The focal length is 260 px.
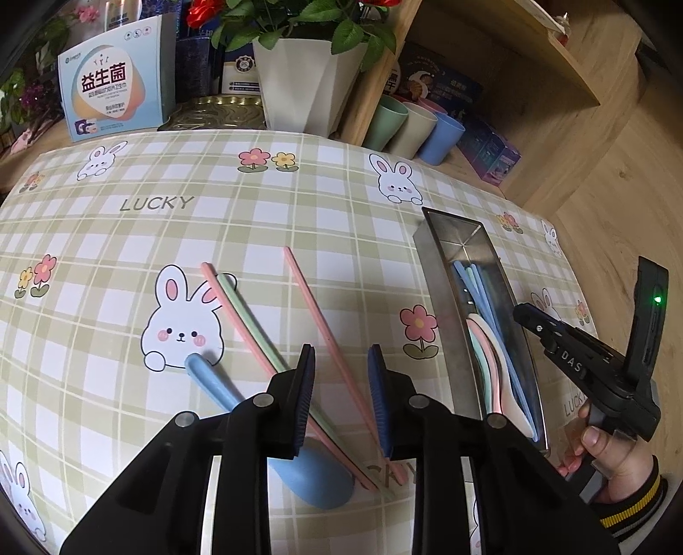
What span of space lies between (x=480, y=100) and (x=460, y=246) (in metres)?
0.596

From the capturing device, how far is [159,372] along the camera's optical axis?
5.99 inches

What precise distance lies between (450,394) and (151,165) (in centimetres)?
43.0

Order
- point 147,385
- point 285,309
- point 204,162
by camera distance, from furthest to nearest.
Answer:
point 204,162 → point 285,309 → point 147,385

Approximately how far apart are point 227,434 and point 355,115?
40.7 centimetres

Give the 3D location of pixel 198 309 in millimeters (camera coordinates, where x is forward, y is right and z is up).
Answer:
(187, -112, -20)

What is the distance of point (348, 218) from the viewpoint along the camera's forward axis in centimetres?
28.4

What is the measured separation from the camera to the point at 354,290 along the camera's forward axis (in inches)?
9.30

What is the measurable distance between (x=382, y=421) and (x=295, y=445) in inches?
1.11

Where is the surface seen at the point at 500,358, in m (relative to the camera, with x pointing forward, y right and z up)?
(0.215, 0.158, -0.072)

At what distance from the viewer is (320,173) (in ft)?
1.038

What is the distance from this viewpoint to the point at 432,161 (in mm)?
474

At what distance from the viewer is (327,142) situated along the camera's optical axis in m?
0.340

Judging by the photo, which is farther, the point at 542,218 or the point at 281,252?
the point at 542,218

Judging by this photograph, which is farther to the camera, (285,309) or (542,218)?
(542,218)

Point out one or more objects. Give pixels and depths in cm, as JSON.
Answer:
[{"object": "checked bunny tablecloth", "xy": [127, 238], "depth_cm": 19.5}, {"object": "white planter", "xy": [307, 81], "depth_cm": 27.5}, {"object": "blue spoon", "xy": [222, 389], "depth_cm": 15.4}, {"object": "pink chopstick", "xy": [316, 316], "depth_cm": 21.1}]

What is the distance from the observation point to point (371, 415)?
0.180 meters

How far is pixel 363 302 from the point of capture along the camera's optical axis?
232 mm
